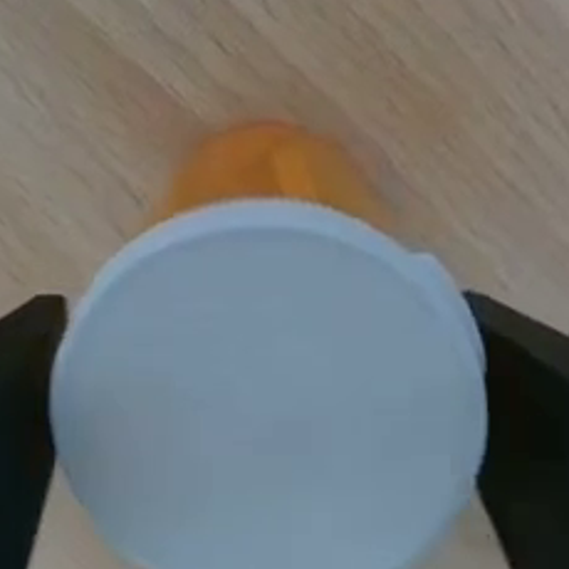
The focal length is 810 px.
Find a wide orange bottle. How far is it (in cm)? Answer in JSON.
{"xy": [270, 399], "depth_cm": 8.3}
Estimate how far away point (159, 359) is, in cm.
8.3
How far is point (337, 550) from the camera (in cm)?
8.5
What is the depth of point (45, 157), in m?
0.146
